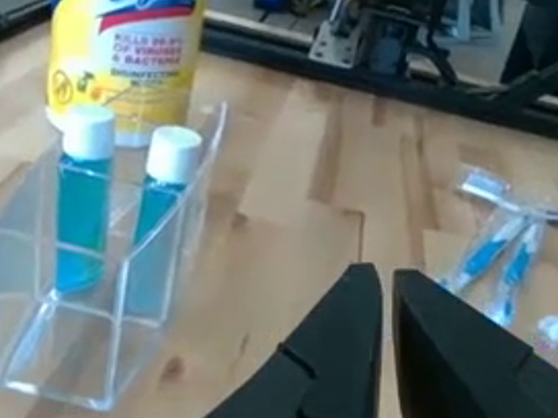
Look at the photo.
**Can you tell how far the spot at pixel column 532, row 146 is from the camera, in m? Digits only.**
0.695

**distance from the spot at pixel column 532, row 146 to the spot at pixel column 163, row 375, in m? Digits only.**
0.518

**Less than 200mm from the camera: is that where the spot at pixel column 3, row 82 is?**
No.

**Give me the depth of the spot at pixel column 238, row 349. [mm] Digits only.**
346

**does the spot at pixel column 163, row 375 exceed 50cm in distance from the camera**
No.

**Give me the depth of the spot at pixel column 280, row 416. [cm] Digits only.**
6.2

